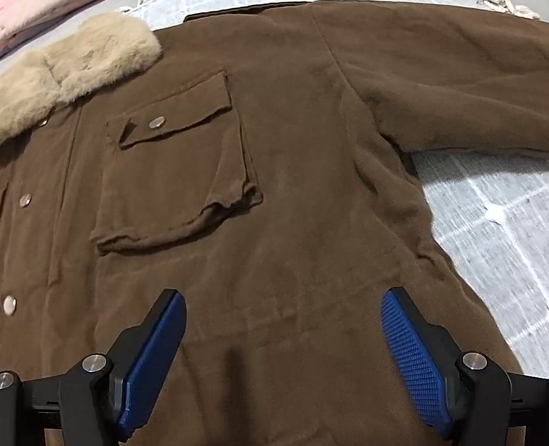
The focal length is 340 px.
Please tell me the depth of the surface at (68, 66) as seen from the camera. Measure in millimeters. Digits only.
325
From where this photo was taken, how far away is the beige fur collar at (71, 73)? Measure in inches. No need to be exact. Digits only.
12
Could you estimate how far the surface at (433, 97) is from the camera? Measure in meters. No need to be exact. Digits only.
0.18
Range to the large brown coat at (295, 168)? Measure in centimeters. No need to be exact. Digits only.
20
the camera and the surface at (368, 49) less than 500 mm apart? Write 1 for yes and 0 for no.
1
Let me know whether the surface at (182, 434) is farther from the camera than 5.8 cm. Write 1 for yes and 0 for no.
1
